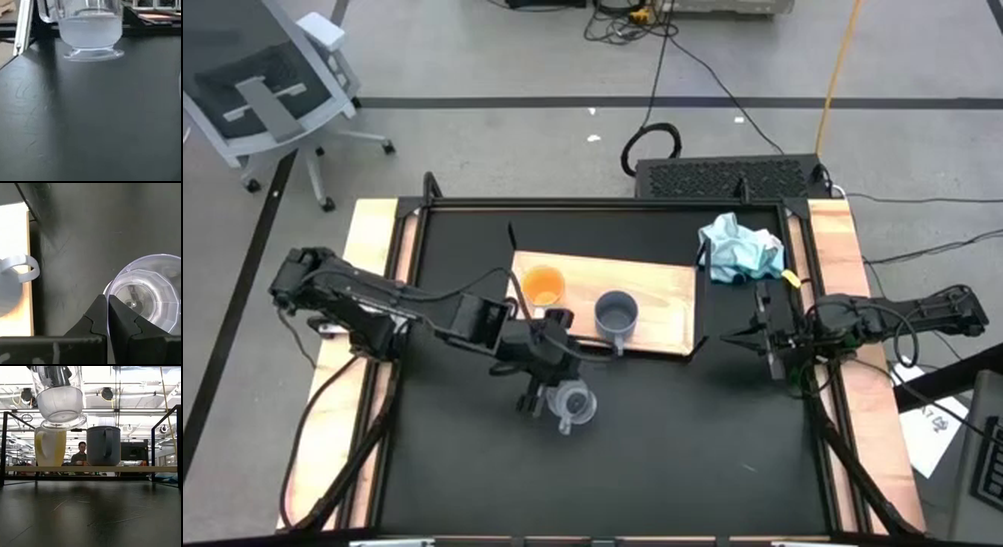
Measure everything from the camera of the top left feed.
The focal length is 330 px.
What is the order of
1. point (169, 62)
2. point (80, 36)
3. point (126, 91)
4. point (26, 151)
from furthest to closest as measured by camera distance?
point (169, 62) → point (126, 91) → point (26, 151) → point (80, 36)

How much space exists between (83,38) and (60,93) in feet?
0.63

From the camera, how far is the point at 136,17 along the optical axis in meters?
0.75

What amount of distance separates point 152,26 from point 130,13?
0.186ft

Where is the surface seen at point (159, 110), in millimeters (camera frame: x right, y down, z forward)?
(94, 27, 445)

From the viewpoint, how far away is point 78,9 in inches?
13.66

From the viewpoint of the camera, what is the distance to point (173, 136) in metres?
0.39

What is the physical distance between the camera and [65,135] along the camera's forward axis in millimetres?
428

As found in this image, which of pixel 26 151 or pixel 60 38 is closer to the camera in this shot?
pixel 26 151

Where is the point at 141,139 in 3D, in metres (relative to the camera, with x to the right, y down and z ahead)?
(0.061, 0.058, 0.393)

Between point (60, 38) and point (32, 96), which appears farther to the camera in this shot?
point (60, 38)

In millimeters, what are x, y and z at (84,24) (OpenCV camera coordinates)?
(-4, -66, 349)

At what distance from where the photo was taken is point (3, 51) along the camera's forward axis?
354.0 cm

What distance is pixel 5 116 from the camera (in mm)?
497

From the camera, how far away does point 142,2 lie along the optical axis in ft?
7.88

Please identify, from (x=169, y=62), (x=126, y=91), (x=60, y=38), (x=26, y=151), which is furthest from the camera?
(x=60, y=38)

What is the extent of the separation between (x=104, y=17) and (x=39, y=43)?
1.457 feet

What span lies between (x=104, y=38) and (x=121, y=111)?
0.13 metres

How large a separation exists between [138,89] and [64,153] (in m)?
0.17

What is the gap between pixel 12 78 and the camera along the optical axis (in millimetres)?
615

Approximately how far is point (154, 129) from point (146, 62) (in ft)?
0.73

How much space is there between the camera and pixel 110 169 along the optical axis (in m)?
0.35
